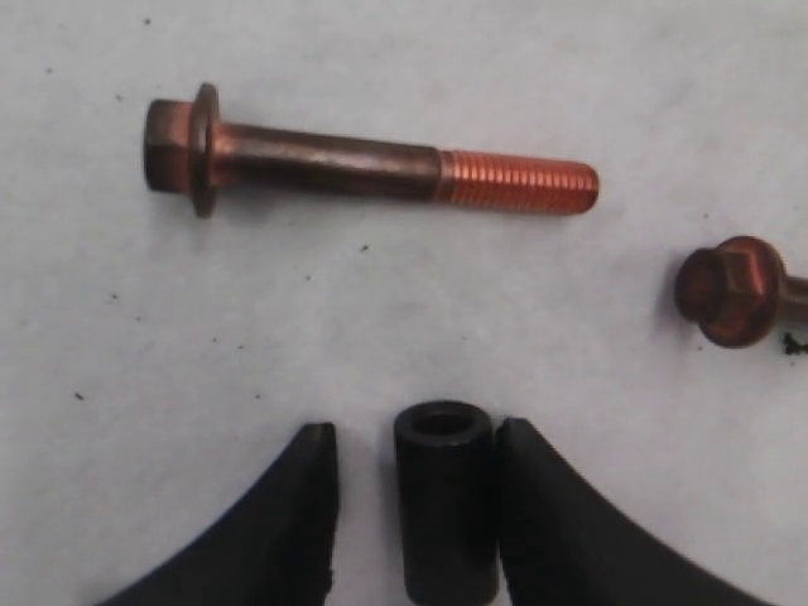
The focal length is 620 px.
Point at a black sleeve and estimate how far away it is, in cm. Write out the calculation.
Location: (445, 499)
Endpoints: (399, 504), (494, 502)
Size in pixels = √((494 - 399)² + (504 - 502)²) = 95 px
Real size ≈ 1.8 cm
Distance = focal length · real size / size in pixels = 620 · 1.8 / 95 = 11.7 cm
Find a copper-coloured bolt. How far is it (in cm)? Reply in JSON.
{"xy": [368, 157], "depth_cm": 10.3}
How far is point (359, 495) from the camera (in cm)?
12.7
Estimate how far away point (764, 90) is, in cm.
11.9
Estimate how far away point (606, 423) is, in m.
0.131
